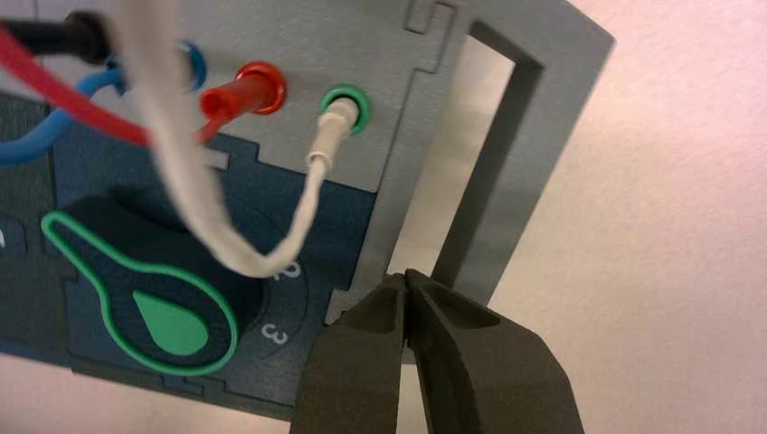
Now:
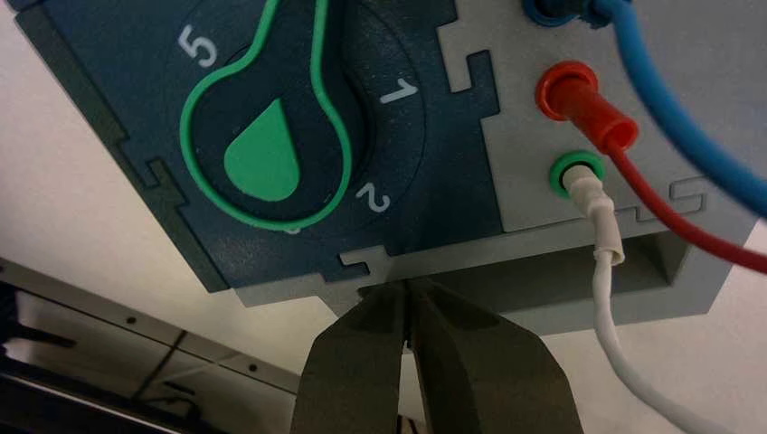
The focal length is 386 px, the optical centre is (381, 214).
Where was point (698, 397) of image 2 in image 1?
[607, 419]
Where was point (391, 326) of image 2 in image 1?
on the gripper
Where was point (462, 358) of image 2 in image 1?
on the gripper
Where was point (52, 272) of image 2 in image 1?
out of view
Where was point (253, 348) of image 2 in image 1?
out of view
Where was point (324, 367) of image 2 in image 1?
on the gripper
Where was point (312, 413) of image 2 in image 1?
on the gripper
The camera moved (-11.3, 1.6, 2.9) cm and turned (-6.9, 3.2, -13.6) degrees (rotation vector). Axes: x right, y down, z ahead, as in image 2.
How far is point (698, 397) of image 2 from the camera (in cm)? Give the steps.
In image 1: (607, 419)
Lens distortion: small
Corrected for the turn = (607, 419) rotated by (6.9, -3.2, 13.6) degrees = (523, 399)
Shift in x = 523 - 698 = -175 px
Pixels from centre = 523 - 381 = 142 px
Depth = (focal length · move right - pixels from centre · move ahead) / shift = (386 · (-11.3) - 142 · 2.9) / (-175) = (-4361.8 - 411.8) / (-175) = -4773.6 / (-175) = 27.3 cm
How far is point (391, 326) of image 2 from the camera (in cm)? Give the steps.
In image 1: it moves with the camera, so can't triangulate
Estimated depth ≈ 8.9 cm
